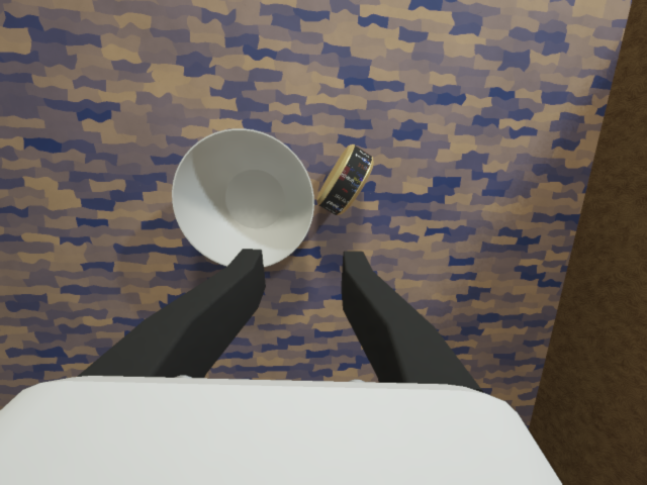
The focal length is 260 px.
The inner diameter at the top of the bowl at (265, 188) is 0.152 m.
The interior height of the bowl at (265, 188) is 0.070 m.
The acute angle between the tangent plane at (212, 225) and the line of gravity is 34°.
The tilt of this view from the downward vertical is 13°.
